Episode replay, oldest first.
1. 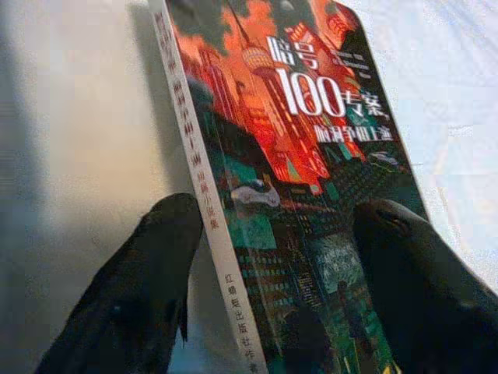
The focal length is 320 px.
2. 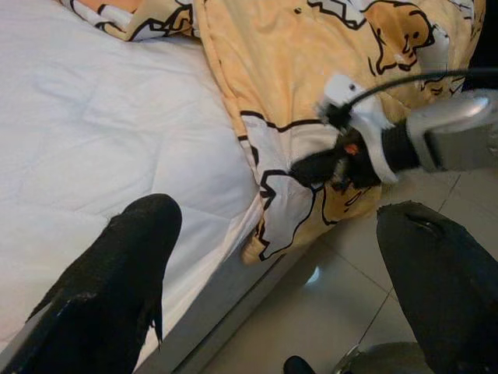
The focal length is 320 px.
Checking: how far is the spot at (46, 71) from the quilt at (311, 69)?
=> 0.323 metres
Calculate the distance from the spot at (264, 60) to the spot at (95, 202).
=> 0.264 metres
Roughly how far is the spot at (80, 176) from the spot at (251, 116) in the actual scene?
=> 0.181 metres
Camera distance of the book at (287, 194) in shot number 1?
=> 0.123 metres
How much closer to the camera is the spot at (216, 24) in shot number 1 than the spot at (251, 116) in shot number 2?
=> 0.215 metres
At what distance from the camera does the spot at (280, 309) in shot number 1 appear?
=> 0.106 metres
